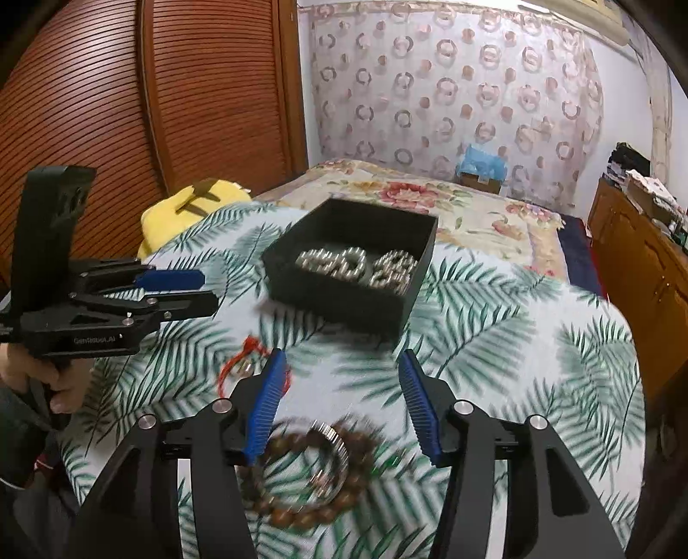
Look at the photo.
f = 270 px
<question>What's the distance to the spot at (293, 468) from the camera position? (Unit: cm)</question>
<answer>I'd estimate 14.1 cm.</answer>
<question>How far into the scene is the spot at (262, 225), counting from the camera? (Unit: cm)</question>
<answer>The camera is 37.5 cm from the spot at (262, 225).</answer>
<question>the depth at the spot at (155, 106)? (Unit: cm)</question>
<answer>The depth is 55.0 cm.</answer>
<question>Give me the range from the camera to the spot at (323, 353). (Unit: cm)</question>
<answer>It's 20.9 cm away.</answer>
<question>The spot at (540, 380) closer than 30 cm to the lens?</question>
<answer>Yes</answer>
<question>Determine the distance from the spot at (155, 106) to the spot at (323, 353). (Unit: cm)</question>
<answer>~95.9 cm</answer>
